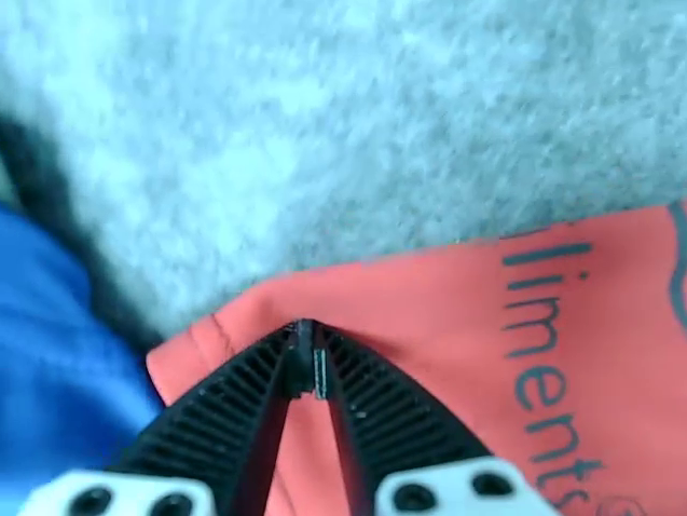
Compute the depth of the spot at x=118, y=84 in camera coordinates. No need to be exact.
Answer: 11 centimeters.
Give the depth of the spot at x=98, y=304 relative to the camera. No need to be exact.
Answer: 12 centimeters.
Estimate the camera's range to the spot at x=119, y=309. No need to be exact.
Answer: 13 centimeters.
